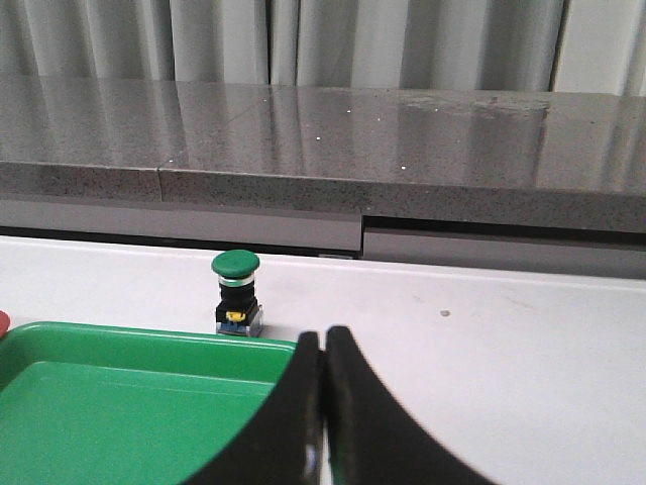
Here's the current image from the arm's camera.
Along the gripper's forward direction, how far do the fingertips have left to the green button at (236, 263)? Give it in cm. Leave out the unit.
26.2

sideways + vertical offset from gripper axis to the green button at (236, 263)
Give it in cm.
7.1 to the left, 9.2 down

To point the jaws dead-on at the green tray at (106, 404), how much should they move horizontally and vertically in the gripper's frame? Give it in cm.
15.6 to the left, 17.0 down

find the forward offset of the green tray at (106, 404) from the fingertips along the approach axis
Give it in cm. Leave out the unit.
19.1

